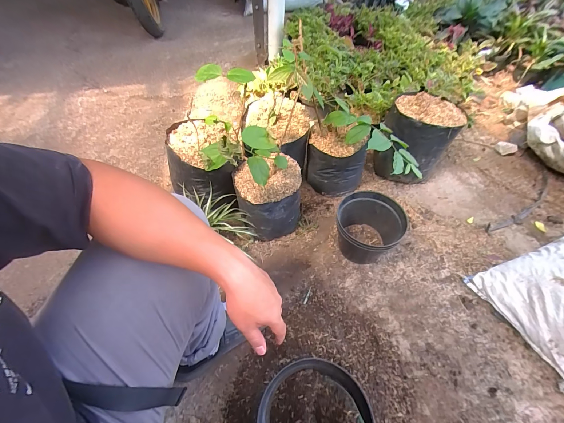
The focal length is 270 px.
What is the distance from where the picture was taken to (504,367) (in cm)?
60.7

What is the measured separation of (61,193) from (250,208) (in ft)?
1.54

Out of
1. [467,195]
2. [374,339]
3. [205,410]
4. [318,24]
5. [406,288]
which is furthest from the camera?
[318,24]

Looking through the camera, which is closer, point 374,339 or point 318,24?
point 374,339

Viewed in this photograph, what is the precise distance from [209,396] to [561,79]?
72.78 inches

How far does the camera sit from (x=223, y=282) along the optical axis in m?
0.31

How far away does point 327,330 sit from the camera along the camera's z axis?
58.9cm

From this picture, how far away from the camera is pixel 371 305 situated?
2.301 feet

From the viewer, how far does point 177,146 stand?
74.4 centimetres

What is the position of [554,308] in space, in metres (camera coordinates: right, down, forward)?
(0.590, 0.211, 0.590)

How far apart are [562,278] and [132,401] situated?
0.85m

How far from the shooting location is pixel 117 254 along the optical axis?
1.066 feet

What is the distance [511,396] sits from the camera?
0.57 m

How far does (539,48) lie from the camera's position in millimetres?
1249

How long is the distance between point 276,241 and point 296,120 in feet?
1.19

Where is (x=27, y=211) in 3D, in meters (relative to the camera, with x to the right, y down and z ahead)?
(-0.221, 0.000, 0.233)

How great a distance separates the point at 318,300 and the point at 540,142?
0.90 m

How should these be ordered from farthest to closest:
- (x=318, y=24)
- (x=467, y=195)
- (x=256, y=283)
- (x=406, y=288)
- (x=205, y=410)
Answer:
(x=318, y=24) > (x=467, y=195) > (x=406, y=288) > (x=205, y=410) > (x=256, y=283)

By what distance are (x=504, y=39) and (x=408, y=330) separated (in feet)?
5.00

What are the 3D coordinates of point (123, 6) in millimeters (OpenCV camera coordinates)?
(-1113, -1447, 1887)

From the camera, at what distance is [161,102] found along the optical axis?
1320 millimetres

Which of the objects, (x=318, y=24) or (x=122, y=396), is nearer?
(x=122, y=396)
